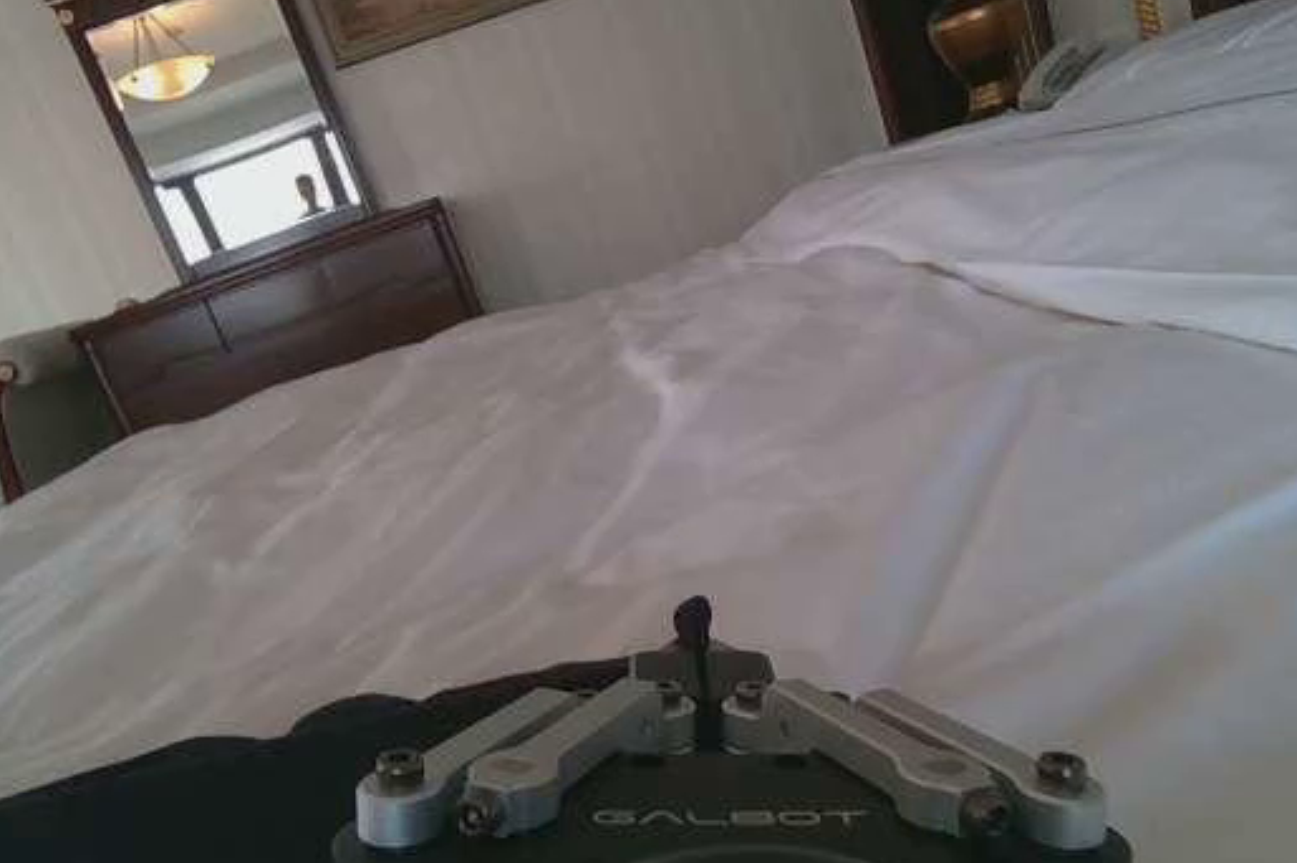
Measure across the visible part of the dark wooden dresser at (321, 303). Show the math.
Actual size ~ 113.4 cm
Edge pixels: (101, 380), (461, 255)
Size in the image = sqrt((461 - 101)**2 + (380 - 255)**2) = 381 px
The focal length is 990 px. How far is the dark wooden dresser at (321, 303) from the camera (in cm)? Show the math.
Distance = focal length * actual size / size in the image = 990 * 113.4 / 381 = 294.7 cm
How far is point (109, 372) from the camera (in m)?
2.930
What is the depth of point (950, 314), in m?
0.607
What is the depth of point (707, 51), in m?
3.423
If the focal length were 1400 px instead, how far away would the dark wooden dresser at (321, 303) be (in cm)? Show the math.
Distance = focal length * actual size / size in the image = 1400 * 113.4 / 381 = 416.7 cm
